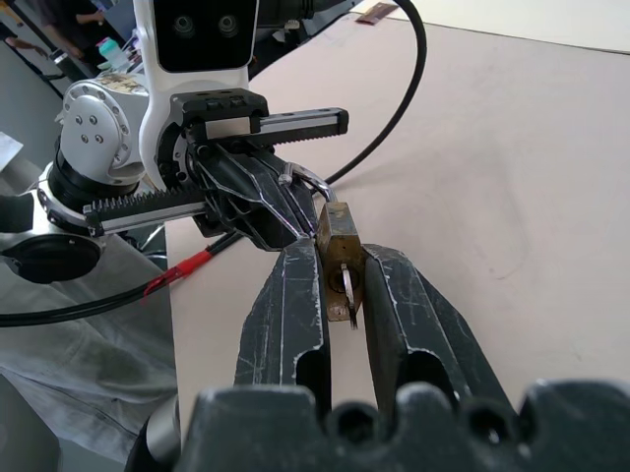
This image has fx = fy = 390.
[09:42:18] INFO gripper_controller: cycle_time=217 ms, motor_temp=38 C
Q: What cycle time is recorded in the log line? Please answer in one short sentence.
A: The recorded cycle time is 217 ms.
Q: Give me the depth of the point at (514,313).
A: Approximately 18.3 centimeters.
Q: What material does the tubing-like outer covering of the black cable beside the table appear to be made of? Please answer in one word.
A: Rubber
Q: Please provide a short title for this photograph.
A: Robotic Grippers Handling a Padlock
Q: For this image, determine the depth of the padlock @ (338,236).
A: About 9.0 centimeters from the camera.
Q: Which sits closer to the camera, the point at (132,221) or the point at (600,135), in this frame?
A: It's the point at (132,221).
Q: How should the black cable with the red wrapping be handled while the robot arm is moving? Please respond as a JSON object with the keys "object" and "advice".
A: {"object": "black cable", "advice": "Keep it slack and clear of the moving joints, and avoid pulling or pinching it."}
